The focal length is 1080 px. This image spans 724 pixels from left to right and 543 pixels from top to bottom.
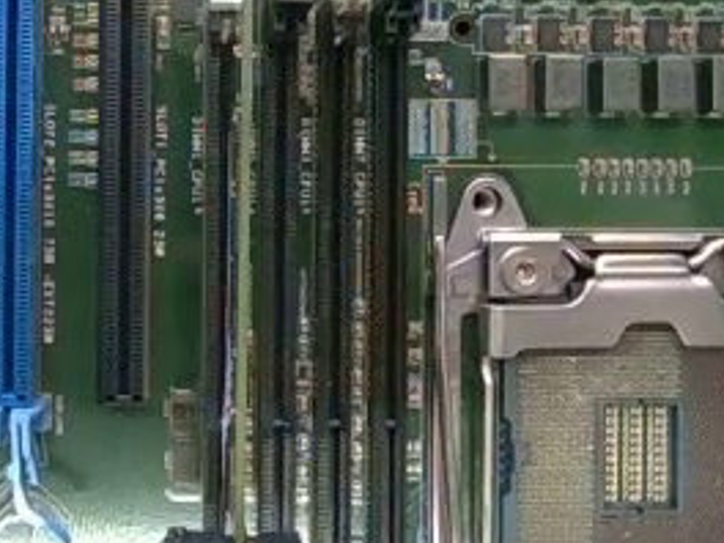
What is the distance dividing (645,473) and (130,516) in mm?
96

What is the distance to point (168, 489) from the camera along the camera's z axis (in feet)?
0.663

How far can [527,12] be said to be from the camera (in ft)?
0.678

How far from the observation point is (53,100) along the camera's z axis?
193mm

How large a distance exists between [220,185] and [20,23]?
0.154ft

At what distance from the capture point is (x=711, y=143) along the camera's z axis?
0.705ft

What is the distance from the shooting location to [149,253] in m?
0.198

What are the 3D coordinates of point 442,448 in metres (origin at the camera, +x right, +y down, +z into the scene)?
(0.014, 0.032, 0.209)

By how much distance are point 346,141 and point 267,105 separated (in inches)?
0.64

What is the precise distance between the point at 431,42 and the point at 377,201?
0.032 meters

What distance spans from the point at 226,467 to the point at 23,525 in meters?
0.039

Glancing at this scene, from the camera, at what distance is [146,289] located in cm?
19.7

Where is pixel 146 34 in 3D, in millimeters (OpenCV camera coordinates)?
(-40, -44, 194)

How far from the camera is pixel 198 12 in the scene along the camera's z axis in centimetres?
19.6

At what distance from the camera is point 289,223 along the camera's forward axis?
20.1cm

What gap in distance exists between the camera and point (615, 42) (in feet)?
0.688

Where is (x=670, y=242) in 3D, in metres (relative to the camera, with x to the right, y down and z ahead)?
(0.056, -0.006, 0.211)

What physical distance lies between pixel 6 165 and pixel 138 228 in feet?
0.088

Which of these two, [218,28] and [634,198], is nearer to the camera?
[218,28]
